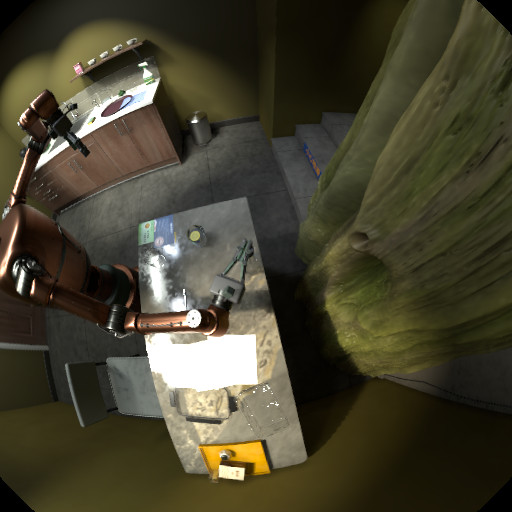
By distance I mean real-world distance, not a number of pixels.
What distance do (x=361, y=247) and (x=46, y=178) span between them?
3025mm

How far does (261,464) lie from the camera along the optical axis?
0.568 metres

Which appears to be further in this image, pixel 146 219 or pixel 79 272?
pixel 146 219

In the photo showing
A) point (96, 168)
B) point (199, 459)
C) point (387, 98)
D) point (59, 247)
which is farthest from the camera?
point (96, 168)

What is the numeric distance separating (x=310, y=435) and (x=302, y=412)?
344mm

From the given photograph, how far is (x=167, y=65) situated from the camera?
1.262 meters

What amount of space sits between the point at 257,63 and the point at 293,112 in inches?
29.33

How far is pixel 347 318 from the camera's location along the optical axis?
101.8 cm

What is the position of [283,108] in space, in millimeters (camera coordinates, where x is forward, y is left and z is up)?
(1573, -261, 1401)

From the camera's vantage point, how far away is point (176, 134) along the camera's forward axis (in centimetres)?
193.0

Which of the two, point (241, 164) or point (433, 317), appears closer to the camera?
point (433, 317)

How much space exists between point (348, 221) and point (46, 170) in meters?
2.887

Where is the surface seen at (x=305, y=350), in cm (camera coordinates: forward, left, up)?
(143.3, -38.4, -73.3)

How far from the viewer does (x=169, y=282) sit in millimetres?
866

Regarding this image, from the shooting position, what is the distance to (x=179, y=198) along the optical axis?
74.69 inches

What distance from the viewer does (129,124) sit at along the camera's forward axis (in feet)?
4.363

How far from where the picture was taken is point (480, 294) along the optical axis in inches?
10.91

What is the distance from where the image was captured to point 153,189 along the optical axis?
6.419ft

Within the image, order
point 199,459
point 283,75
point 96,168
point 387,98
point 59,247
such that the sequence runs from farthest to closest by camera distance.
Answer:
1. point 96,168
2. point 283,75
3. point 199,459
4. point 59,247
5. point 387,98

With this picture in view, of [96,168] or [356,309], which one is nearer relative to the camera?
[356,309]

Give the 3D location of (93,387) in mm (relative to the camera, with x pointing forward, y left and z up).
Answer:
(773, 990, -801)

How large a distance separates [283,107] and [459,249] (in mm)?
1882

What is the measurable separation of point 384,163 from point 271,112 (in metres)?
1.681
